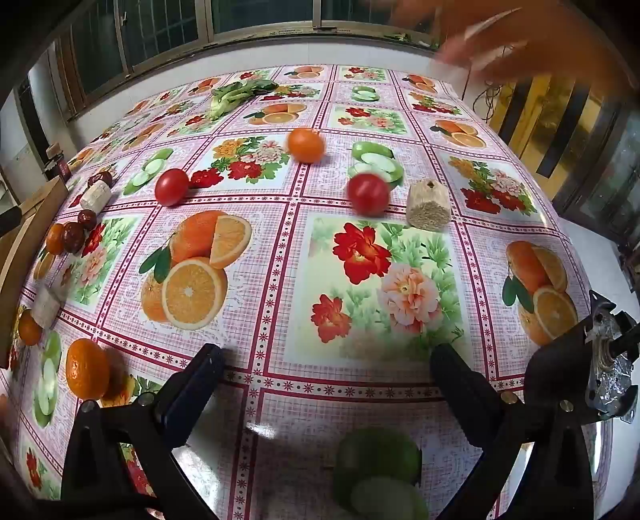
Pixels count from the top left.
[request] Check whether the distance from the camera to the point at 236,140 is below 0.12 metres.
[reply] Nope.
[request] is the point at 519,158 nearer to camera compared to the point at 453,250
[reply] Nope.
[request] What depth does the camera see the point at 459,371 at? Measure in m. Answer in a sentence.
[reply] From the viewpoint of this photo, the point at 459,371 is 0.082 metres away.
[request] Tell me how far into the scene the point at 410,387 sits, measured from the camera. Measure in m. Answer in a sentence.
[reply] The scene depth at the point at 410,387 is 0.105 metres.
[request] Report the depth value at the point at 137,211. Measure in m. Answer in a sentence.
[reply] From the lens, the point at 137,211 is about 0.173 metres away.
